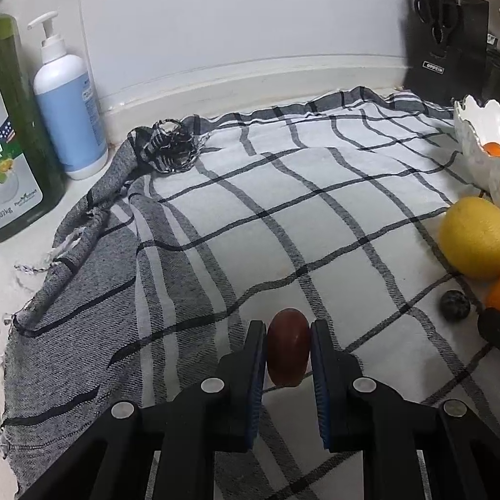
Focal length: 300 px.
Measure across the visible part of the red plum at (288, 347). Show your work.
Real size ≈ 3.3 cm
Edge pixels: (286, 387), (291, 307)
Size in pixels = √((291 − 286)² + (387 − 307)²) = 80 px
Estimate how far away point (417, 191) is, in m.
0.26
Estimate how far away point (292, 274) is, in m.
0.19
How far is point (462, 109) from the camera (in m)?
0.27
